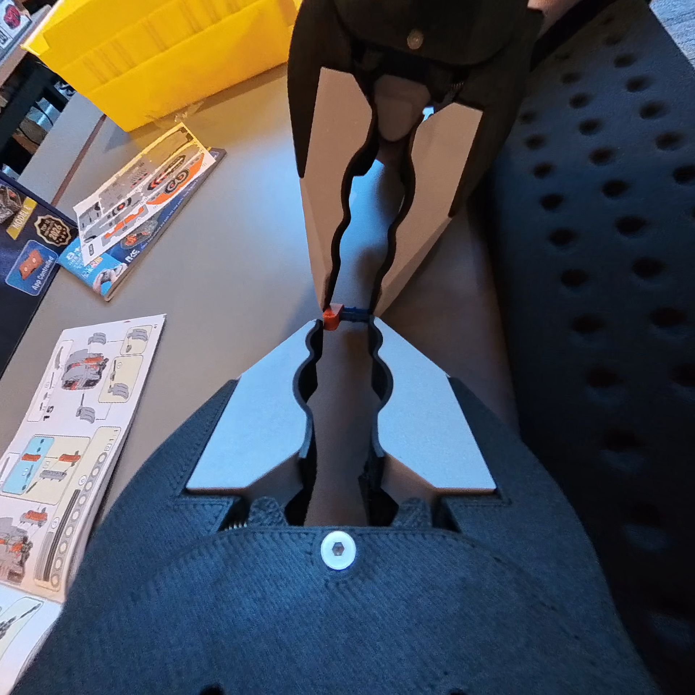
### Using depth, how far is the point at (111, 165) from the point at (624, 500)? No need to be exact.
56 cm

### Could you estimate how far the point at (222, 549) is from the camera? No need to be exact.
5 cm

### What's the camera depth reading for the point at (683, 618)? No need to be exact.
8 cm

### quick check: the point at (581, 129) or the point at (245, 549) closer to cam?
the point at (245, 549)

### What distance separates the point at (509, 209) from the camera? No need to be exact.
15 cm

